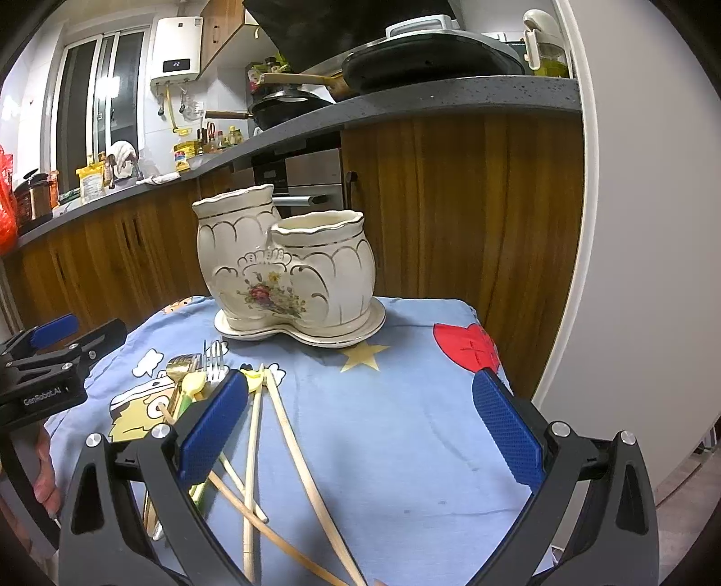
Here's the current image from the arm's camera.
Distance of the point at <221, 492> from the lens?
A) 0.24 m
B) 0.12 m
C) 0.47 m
B
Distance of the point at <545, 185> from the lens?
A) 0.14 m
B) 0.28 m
B
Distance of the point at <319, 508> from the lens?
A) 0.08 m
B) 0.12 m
B
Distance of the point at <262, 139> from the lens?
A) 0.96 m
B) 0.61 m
B
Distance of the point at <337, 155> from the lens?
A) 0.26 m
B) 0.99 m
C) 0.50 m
C
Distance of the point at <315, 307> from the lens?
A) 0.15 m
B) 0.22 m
B
